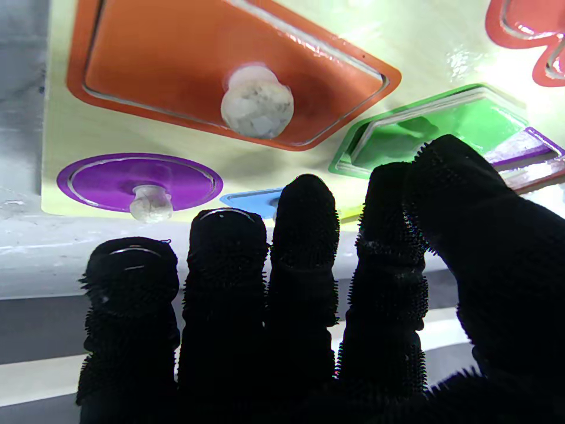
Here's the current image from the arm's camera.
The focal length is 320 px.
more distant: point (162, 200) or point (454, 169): point (162, 200)
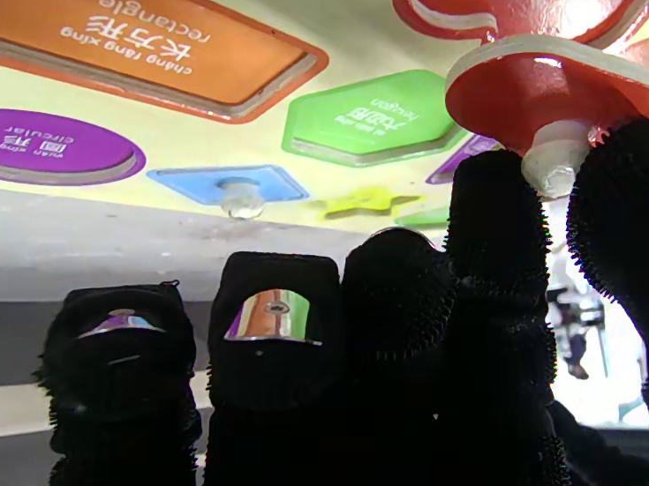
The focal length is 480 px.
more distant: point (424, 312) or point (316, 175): point (316, 175)
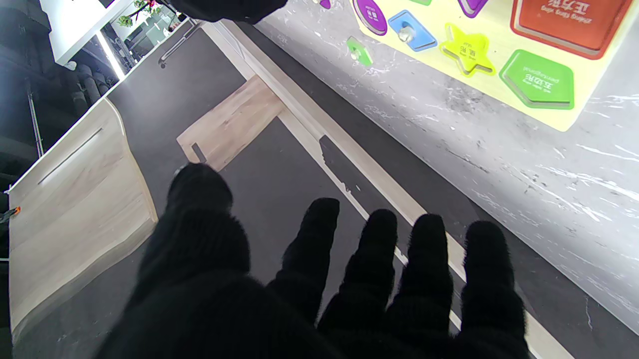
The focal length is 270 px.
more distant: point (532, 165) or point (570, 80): point (532, 165)
